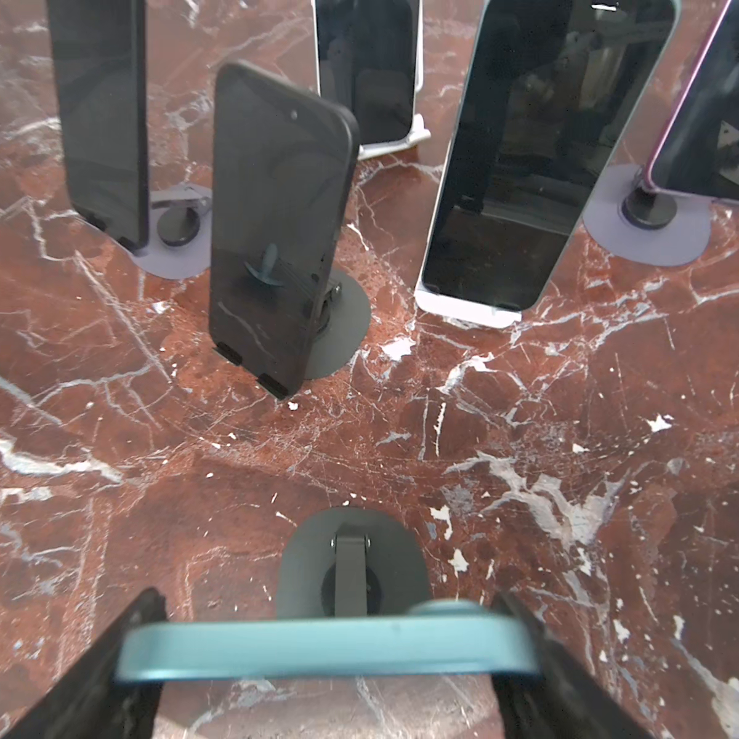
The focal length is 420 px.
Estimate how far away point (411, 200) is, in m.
0.322
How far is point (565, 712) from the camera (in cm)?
6.4
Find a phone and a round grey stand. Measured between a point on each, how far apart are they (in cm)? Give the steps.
Phone: pixel (284, 137), depth ~ 17.1 cm
Round grey stand: pixel (338, 342), depth ~ 28.2 cm
Gap across the image ~ 7.6 cm
Depth gap = 28.2 - 17.1 = 11.1 cm
Straight-line distance = sqrt(gap across the image**2 + depth gap**2) = sqrt(7.6**2 + 11.1**2) = 13.5 cm
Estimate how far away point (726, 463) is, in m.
0.235
